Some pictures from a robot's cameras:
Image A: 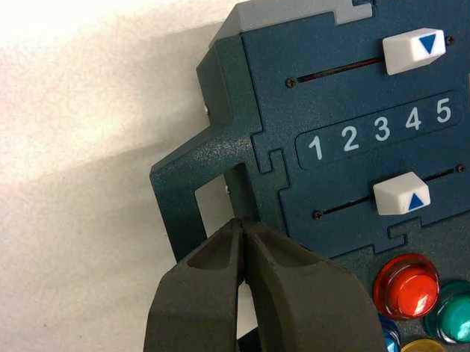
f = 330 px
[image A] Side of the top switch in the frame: right.
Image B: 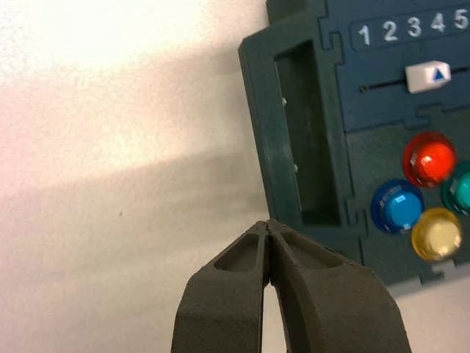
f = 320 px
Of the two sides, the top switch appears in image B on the right.
